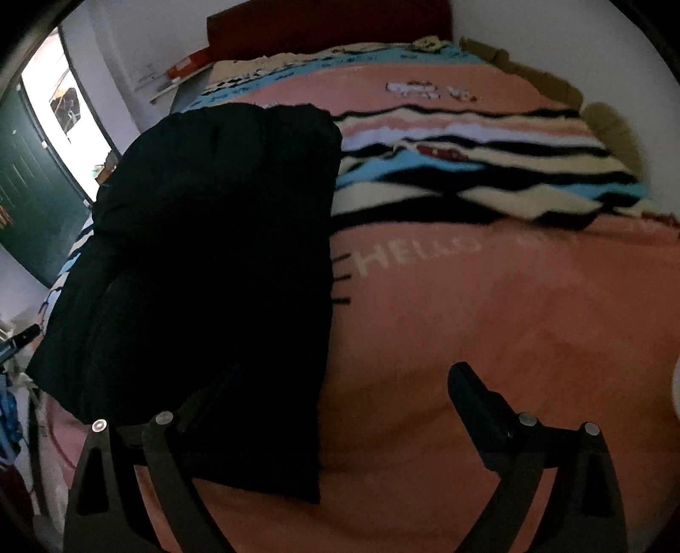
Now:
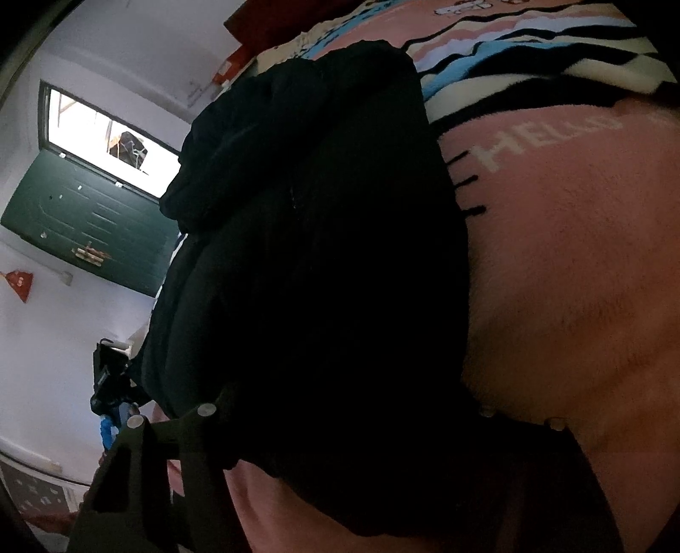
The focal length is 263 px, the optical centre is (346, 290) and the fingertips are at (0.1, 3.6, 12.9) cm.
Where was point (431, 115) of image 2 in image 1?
[335, 206]
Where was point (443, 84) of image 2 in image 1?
[355, 180]
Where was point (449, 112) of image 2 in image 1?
[350, 209]
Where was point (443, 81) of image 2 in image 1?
[357, 176]
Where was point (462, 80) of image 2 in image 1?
[370, 182]
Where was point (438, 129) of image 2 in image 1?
[336, 226]
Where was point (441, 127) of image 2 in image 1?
[338, 225]
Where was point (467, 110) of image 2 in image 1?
[364, 213]
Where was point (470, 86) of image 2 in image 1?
[374, 190]
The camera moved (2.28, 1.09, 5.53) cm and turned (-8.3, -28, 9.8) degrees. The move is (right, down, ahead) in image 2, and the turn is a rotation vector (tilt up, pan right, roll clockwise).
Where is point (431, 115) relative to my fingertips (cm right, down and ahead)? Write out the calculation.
Match in image 1: (335, 206)
Lens distortion: too large to triangulate
Depth by eye ~ 16.0 cm
Right of the camera ~ 6.5 cm
Down from the camera ~ -13.3 cm
Offset = (right, down, depth) - fingertips = (6.5, -13.3, 16.0) - (0.1, 3.6, 12.9) = (6.4, -16.9, 3.1) cm
Between the fingers? no
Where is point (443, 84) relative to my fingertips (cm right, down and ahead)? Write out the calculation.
Match in image 1: (355, 180)
Lens distortion: too large to triangulate
Depth by eye ~ 15.8 cm
Right of the camera ~ 8.2 cm
Down from the camera ~ -17.1 cm
Offset = (right, down, depth) - fingertips = (8.2, -17.1, 15.8) - (0.1, 3.6, 12.9) = (8.1, -20.7, 2.9) cm
Between the fingers? no
